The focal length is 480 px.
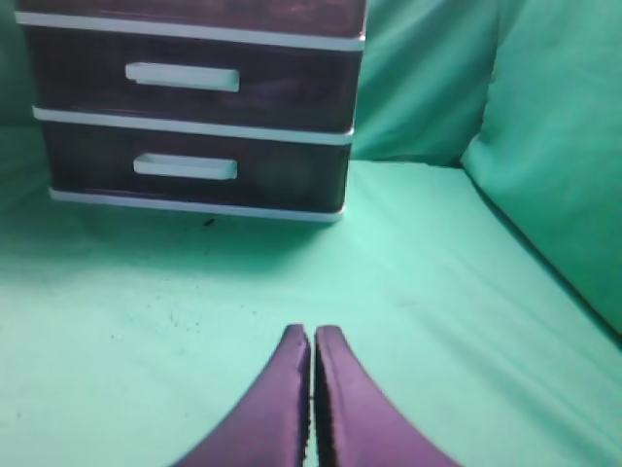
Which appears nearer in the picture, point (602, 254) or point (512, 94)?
point (602, 254)

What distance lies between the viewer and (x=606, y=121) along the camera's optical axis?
1.279 ft

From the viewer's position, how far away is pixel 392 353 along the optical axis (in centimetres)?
34.9

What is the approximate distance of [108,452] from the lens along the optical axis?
271 millimetres

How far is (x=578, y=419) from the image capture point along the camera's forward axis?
30.4 cm

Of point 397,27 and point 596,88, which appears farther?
point 397,27

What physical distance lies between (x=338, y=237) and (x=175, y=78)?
223mm

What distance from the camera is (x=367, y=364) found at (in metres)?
0.339

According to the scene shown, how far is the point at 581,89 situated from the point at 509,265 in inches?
6.63

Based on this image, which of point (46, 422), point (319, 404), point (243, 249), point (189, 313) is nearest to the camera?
point (319, 404)

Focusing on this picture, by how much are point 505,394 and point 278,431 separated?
0.296m

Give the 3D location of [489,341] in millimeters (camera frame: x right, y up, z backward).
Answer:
(134, -95, -365)

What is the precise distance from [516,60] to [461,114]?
105 mm

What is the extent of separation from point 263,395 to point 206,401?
9.71 inches

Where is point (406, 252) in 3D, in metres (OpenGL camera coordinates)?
(0.092, -0.036, -0.470)

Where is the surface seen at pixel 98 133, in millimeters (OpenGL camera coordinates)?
(-222, 85, -498)

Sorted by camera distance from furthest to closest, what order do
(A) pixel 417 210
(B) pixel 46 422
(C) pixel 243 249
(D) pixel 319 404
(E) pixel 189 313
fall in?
1. (A) pixel 417 210
2. (C) pixel 243 249
3. (E) pixel 189 313
4. (B) pixel 46 422
5. (D) pixel 319 404

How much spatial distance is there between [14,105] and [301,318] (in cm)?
62.8

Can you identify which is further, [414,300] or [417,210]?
[417,210]

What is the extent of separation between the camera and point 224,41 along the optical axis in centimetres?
44.1

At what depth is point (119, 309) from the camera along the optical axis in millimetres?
379

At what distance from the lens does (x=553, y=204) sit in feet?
1.490

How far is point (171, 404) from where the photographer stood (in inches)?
11.90
